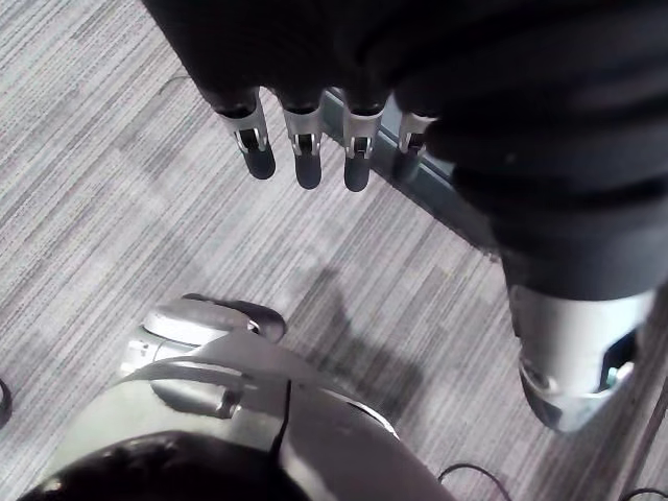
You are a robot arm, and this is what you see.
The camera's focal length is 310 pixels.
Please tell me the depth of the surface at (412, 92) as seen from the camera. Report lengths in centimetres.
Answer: 7 cm
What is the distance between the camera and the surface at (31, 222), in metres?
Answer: 0.51 m
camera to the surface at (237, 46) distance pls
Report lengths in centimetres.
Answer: 7 cm
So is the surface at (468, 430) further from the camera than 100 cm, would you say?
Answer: Nope
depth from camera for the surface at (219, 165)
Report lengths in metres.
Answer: 0.57 m
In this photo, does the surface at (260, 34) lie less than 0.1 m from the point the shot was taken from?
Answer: Yep
